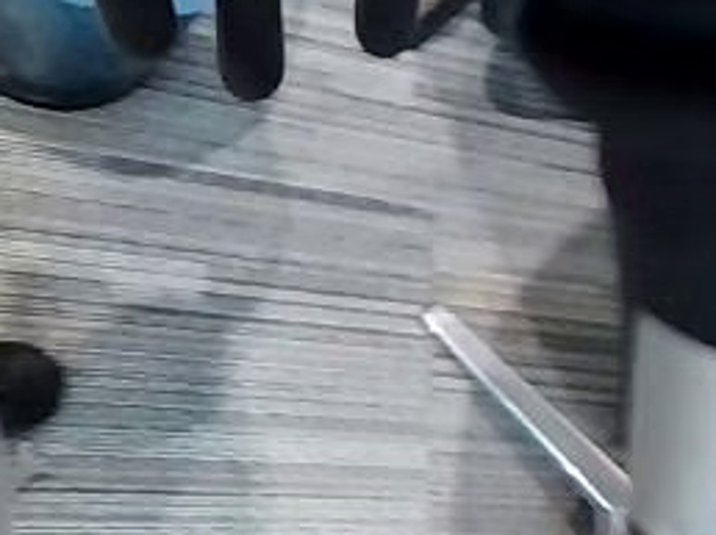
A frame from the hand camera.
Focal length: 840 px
[request] If I'm looking through this camera, how far away is pixel (265, 198)? Measure in cm.
[reply] approximately 61.0 centimetres
[request] distance from camera to pixel (689, 242)? Measure in cm.
[reply] approximately 6.4 centimetres
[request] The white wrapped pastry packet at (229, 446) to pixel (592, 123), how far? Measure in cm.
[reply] not visible
